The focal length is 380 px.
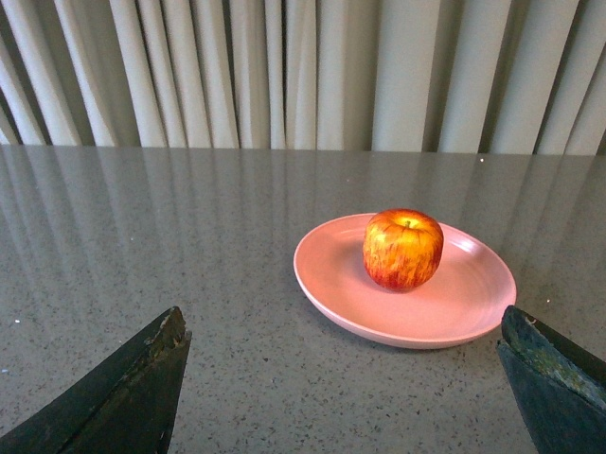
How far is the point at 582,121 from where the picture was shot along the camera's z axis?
68.1cm

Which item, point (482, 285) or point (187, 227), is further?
point (187, 227)

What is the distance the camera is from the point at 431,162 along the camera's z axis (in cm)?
67.1

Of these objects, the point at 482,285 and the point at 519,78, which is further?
the point at 519,78

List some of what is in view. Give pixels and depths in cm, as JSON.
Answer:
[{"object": "apple", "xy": [402, 248], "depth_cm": 30.8}, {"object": "plate", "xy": [445, 317], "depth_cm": 31.5}]

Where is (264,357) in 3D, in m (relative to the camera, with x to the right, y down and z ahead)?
(-0.028, 0.093, 0.280)

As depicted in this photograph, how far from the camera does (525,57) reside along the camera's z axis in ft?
2.055

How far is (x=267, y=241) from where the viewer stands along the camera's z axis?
42.6cm

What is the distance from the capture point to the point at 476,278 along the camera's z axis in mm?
350

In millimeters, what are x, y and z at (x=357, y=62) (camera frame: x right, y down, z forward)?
(95, -295, 655)

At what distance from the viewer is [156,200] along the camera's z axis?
518 mm

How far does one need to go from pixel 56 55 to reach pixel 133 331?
0.605 meters

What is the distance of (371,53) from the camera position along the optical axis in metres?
0.655

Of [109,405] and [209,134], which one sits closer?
[109,405]

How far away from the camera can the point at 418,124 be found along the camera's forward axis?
2.281 feet

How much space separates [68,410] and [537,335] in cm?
9.5

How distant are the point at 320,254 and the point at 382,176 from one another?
0.923 feet

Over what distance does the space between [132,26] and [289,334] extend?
588 mm
